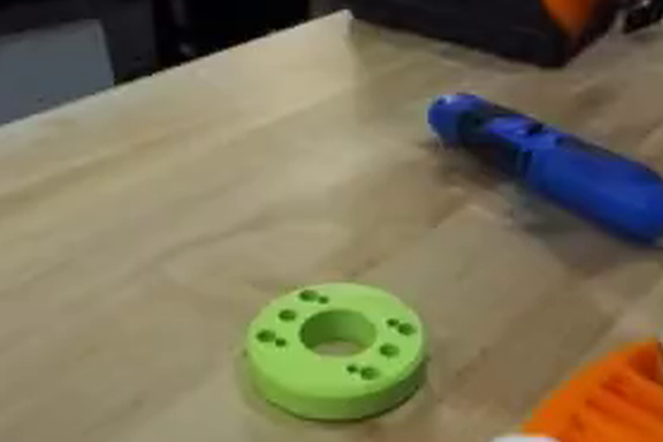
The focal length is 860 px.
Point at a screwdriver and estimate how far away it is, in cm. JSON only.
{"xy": [590, 179], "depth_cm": 54.8}
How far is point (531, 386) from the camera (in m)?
0.44
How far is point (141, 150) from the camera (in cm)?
60.8
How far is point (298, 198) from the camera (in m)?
0.57
